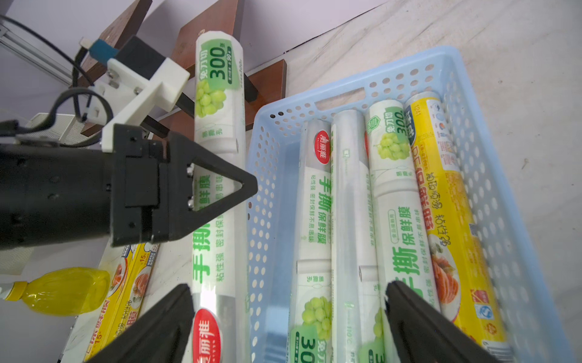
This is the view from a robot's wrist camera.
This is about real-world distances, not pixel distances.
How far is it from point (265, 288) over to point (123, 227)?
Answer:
209 mm
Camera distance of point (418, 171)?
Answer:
228 mm
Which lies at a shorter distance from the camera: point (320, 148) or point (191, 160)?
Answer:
point (191, 160)
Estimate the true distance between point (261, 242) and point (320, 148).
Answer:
149 mm
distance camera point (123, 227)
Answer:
116 mm
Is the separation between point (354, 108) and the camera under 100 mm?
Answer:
no
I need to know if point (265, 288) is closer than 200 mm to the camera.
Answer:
no
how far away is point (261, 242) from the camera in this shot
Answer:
285 mm
